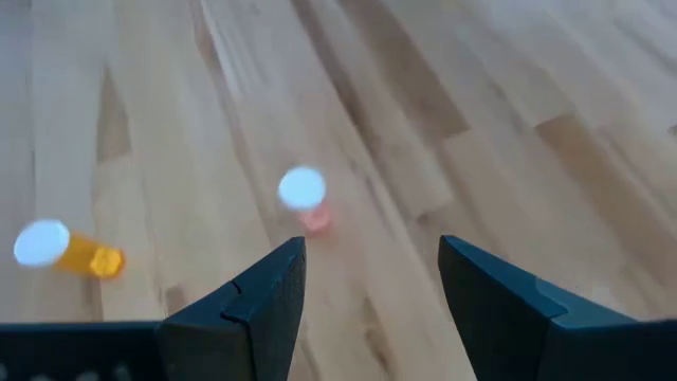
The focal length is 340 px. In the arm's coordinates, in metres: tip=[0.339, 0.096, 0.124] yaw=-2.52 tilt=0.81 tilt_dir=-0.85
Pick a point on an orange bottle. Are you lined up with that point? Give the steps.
Orange bottle: at (57, 249)
Going straight down, the gripper lands at: (382, 304)
Error right in the image ≈ -0.199 m
Error up in the image ≈ 0.027 m
Image right, in the arm's axes = (cos(yaw), sin(yaw)) = (cos(-2.52), sin(-2.52)) = (-0.813, -0.582)
Image up, in the arm's axes = (-sin(yaw), cos(yaw)) = (0.582, -0.813)
Move = error right × image right + error up × image up = -0.199 × (-0.813, -0.582) + 0.027 × (0.582, -0.813) = (0.178, 0.094) m
Target = tip + move = (0.339, 0.096) + (0.178, 0.094) = (0.517, 0.190) m
Distance to move = √(0.178² + 0.094²) = 0.201 m
Lined up (within 0.02 m)? 0.201 ≥ 0.02, so no
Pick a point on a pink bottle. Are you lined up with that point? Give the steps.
Pink bottle: at (305, 200)
Going straight down, the gripper lands at: (382, 304)
Error right in the image ≈ -0.042 m
Error up in the image ≈ 0.050 m
Image right, in the arm's axes = (cos(yaw), sin(yaw)) = (cos(-2.52), sin(-2.52)) = (-0.813, -0.582)
Image up, in the arm's axes = (-sin(yaw), cos(yaw)) = (0.582, -0.813)
Move = error right × image right + error up × image up = -0.042 × (-0.813, -0.582) + 0.050 × (0.582, -0.813) = (0.063, -0.016) m
Target = tip + move = (0.339, 0.096) + (0.063, -0.016) = (0.402, 0.080) m
Distance to move = √(0.063² + (-0.016)²) = 0.065 m
Lined up (within 0.02 m)? 0.065 ≥ 0.02, so no
